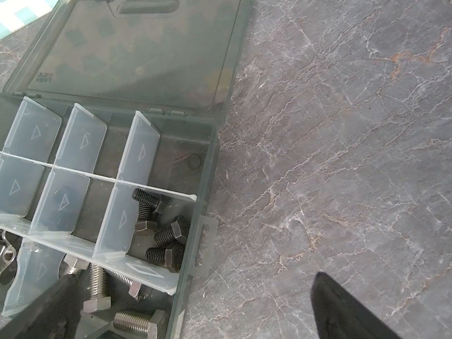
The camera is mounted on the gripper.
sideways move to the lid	8 centimetres left.
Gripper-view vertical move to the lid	Up.
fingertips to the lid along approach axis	29 centimetres.
